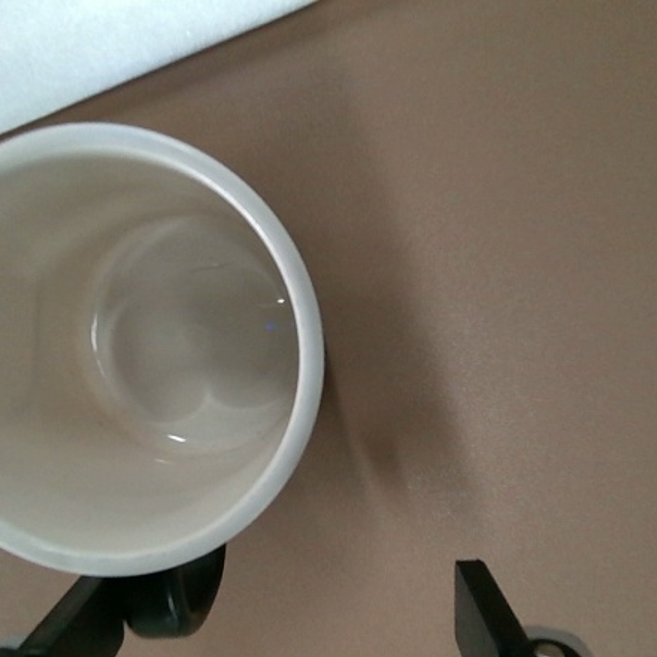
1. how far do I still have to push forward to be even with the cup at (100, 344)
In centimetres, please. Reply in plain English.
4.9 cm.
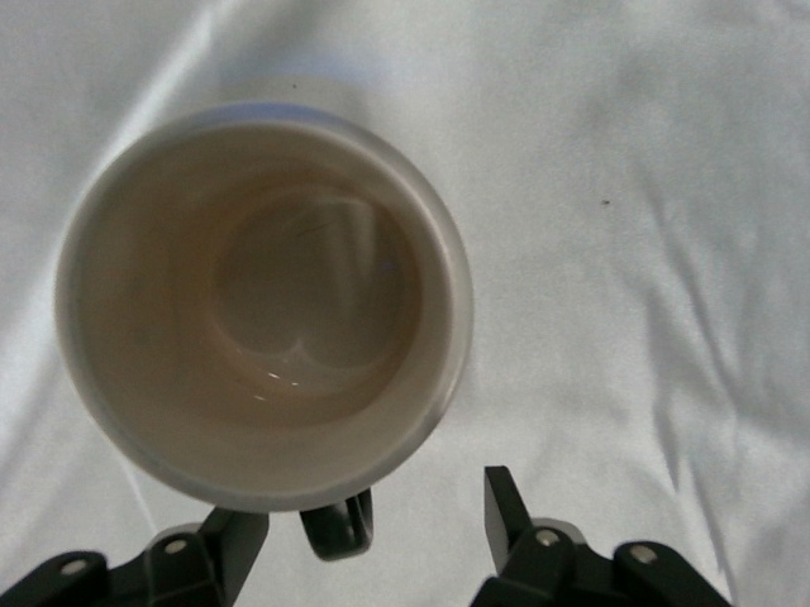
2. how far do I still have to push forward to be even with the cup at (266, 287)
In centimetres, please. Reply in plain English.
3.4 cm.
